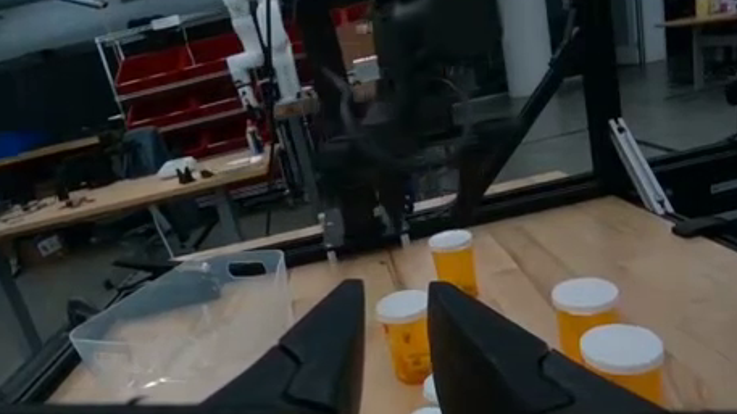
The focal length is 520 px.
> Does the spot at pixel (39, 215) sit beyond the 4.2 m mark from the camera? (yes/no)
No
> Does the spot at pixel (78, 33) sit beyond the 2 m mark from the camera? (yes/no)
Yes
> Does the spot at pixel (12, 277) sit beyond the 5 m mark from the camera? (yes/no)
No
